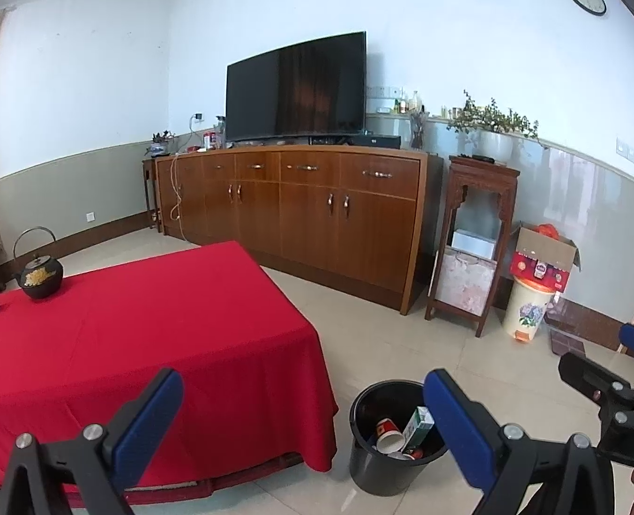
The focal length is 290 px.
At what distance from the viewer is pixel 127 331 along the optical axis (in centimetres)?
41.5

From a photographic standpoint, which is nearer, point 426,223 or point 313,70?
point 426,223

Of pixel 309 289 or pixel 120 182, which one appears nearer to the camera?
pixel 309 289

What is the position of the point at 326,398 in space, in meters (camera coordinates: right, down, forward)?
(0.021, 0.269, 0.503)

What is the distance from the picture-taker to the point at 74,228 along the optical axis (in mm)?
2041

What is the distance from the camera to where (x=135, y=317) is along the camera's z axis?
45.8 centimetres

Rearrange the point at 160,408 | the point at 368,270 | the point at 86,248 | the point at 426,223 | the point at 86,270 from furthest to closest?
the point at 86,248 → the point at 86,270 → the point at 368,270 → the point at 426,223 → the point at 160,408

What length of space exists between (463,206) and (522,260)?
18.09 inches

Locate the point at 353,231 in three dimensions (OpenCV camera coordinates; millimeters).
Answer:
(177, -128, 1375)

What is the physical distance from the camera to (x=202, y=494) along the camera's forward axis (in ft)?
1.389

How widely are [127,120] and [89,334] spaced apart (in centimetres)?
287.2

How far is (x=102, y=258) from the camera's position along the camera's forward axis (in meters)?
1.920

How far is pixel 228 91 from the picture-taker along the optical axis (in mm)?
1901

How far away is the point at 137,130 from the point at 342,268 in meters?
2.602

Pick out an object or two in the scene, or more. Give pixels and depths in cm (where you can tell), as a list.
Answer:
- black trash bin (372, 466): 45.8 cm
- red-clothed table (122, 335): 40.4 cm
- black kettle (41, 276)
- carved stand (484, 173): 97.9 cm
- long wooden sideboard (300, 218): 153.0 cm
- flowered bin (529, 309): 107.0 cm

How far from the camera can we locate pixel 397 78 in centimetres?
139.6

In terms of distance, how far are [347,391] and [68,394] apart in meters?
0.811

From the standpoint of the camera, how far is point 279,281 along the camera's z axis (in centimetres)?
161.7
